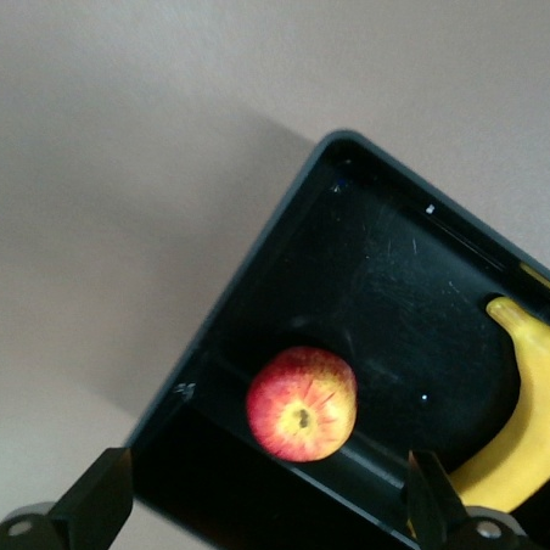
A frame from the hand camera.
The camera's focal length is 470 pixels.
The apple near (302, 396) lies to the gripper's right.
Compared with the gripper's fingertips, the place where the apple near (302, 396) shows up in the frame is higher.
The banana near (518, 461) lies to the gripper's right.
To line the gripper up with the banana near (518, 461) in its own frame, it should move 0.157 m right and 0.061 m down.
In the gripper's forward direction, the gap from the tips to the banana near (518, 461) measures 0.144 m.
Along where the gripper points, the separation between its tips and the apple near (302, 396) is 0.122 m.
